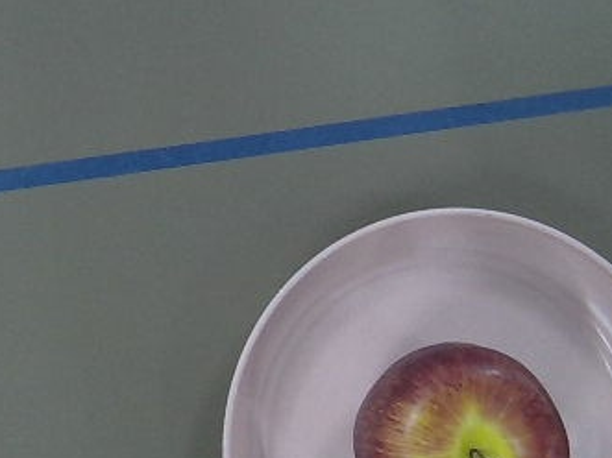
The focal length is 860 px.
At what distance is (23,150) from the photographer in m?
0.38

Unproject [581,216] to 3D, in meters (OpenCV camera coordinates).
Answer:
(0.126, -0.005, 0.402)

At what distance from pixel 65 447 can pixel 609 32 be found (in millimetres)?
314

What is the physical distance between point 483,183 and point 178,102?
0.472ft

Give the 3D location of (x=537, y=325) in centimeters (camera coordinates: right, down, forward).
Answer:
(10.2, 4.3, 38.4)

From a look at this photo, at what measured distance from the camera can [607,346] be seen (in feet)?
1.25

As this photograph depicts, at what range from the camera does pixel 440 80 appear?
0.41m

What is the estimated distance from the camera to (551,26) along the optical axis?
41.7 cm

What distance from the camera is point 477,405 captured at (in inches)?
12.21

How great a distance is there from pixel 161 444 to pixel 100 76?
16.6cm

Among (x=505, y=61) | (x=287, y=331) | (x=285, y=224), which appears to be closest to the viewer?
(x=287, y=331)

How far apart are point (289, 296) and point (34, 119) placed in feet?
0.46

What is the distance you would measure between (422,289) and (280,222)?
0.228ft

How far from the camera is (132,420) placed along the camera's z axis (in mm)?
362

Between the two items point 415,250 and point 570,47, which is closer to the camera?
point 415,250

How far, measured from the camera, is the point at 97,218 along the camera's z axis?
0.38 metres

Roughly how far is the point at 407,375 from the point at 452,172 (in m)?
0.12

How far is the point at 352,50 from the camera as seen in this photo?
403mm

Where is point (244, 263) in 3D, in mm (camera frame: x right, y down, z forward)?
(-27, 15, 380)

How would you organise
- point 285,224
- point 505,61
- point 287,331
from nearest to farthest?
point 287,331 < point 285,224 < point 505,61

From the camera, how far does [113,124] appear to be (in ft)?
1.26

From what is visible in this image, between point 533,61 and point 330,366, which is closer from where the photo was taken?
point 330,366

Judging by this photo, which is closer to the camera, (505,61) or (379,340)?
(379,340)
